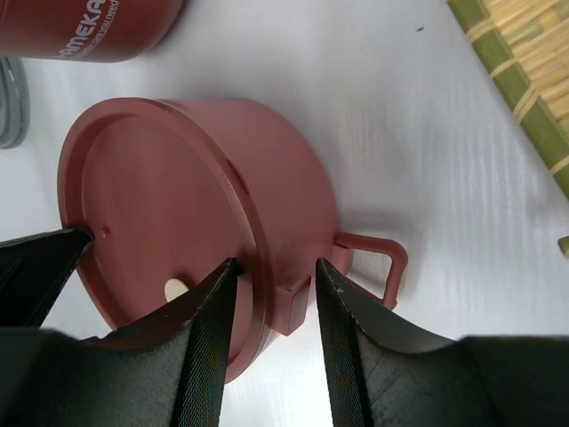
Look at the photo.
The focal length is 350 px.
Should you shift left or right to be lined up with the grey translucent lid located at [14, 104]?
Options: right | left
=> left
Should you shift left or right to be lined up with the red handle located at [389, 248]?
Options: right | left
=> right
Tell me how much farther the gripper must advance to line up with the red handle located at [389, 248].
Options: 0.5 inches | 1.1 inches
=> 0.5 inches
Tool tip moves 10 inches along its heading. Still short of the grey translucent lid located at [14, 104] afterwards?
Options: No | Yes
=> No
